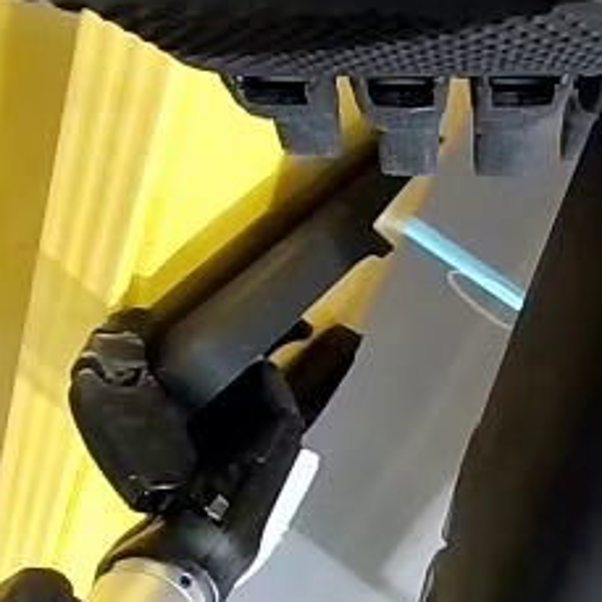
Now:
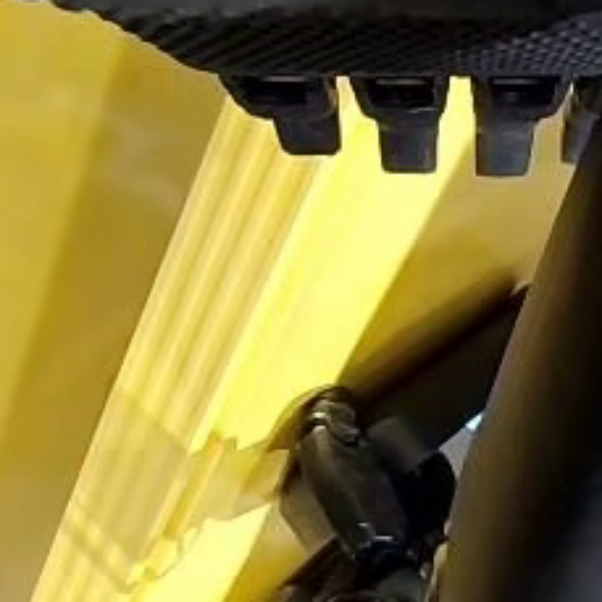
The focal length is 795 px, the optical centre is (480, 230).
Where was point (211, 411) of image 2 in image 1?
[143, 216]
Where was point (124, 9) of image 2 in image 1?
on the gripper
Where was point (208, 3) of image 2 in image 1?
on the gripper
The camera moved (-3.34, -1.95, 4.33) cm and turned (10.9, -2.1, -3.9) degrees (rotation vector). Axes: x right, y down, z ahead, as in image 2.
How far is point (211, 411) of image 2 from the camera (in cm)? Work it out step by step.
Match in image 1: (143, 216)
Lens distortion: small
Without the rotation = (143, 216) rotated by (-10.9, 2.1, 3.9) degrees = (170, 346)
Parallax in y = 346 - 411 = -65 px
Pixels from centre = 346 - 230 = 116 px
Depth = (focal length · move down - pixels from centre · move ahead) / parallax = (795 · (-1.95) - 116 · 4.33) / (-65) = (-1550.25 - 502.28) / (-65) = -2052.53 / (-65) = 31.6 cm
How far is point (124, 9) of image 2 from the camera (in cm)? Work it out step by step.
Match in image 1: it moves with the camera, so can't triangulate
Estimated depth ≈ 7.8 cm
